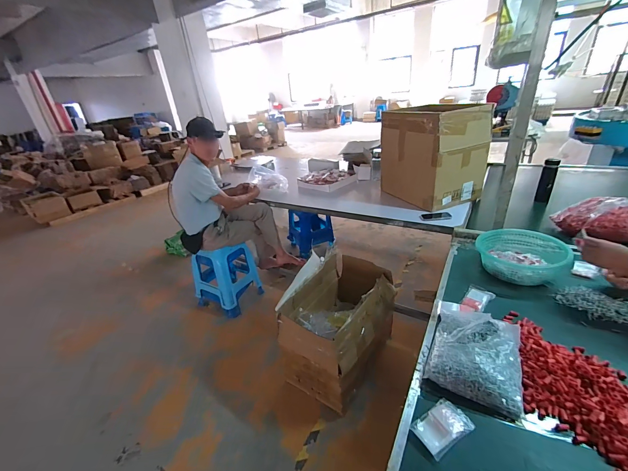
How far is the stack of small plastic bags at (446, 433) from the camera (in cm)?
59.6
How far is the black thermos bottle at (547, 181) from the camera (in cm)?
149.0
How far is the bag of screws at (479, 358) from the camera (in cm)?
74.4
